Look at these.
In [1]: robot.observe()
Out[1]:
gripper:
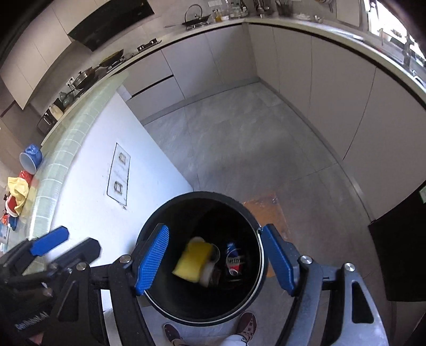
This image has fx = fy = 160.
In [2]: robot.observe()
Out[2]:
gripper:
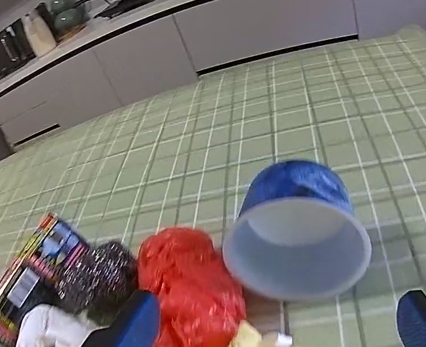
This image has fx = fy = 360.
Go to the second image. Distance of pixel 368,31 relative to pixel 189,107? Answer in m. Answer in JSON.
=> {"value_m": 1.296}
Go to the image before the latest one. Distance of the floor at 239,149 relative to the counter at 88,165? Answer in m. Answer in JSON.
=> {"value_m": 1.014}
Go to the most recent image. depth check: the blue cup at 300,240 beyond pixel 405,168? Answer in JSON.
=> {"value": false}
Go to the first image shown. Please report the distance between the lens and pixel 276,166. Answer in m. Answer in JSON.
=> {"value_m": 1.016}
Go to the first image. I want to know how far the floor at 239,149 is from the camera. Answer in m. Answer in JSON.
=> {"value_m": 1.166}
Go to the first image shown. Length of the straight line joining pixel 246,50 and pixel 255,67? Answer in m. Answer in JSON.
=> {"value_m": 0.246}
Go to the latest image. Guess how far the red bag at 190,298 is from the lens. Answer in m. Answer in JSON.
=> {"value_m": 0.187}
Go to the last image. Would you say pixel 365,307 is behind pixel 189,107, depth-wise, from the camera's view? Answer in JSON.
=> {"value": false}
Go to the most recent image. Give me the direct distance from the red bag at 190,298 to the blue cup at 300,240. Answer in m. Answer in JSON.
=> {"value_m": 0.073}
